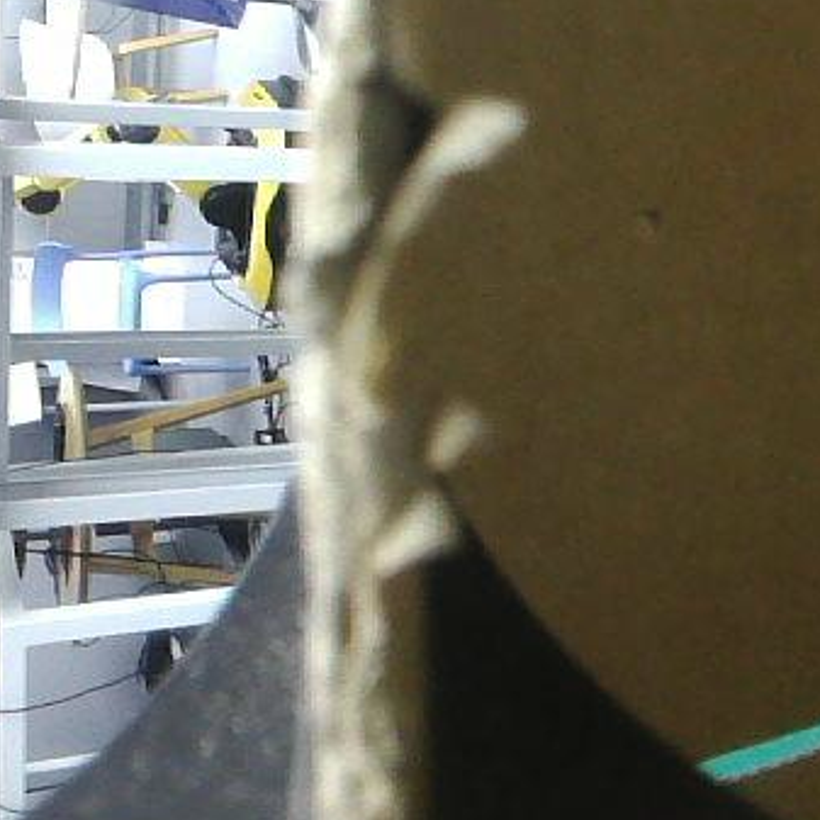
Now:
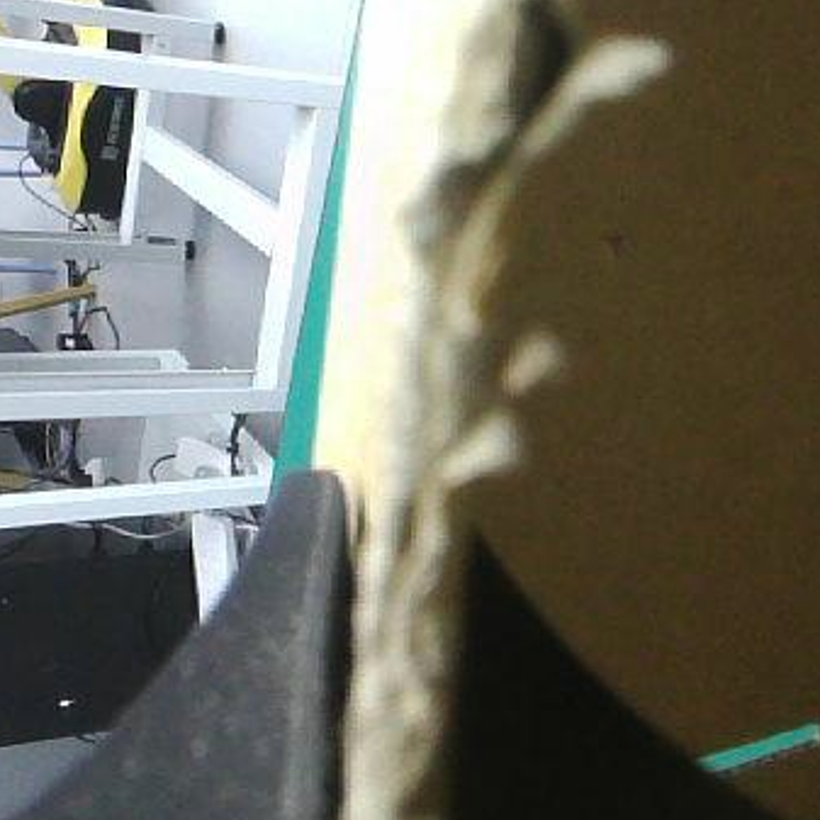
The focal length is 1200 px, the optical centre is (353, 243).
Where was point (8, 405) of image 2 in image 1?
[208, 498]
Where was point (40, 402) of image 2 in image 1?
[238, 495]
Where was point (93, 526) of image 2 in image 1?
hidden
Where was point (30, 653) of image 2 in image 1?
hidden
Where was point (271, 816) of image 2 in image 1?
on the gripper
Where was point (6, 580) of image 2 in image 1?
hidden
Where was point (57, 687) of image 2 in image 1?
hidden
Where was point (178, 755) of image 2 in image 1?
on the gripper
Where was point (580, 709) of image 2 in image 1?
on the gripper
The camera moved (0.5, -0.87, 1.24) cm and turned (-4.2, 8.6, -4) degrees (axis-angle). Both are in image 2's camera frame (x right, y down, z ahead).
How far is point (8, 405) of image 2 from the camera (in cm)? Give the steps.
In image 1: (208, 498)
Lens distortion: small
Without the rotation = (208, 498) rotated by (4.2, -8.6, 4) degrees = (9, 396)
Parallax in y = 396 - 405 = -9 px, too small to triangulate
Depth ≈ 215.0 cm
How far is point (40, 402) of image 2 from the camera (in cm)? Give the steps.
In image 1: (238, 495)
Lens distortion: small
Without the rotation = (238, 495) rotated by (4.2, -8.6, 4) degrees = (40, 395)
Parallax in y = 395 - 402 = -7 px, too small to triangulate
Depth ≈ 217.5 cm
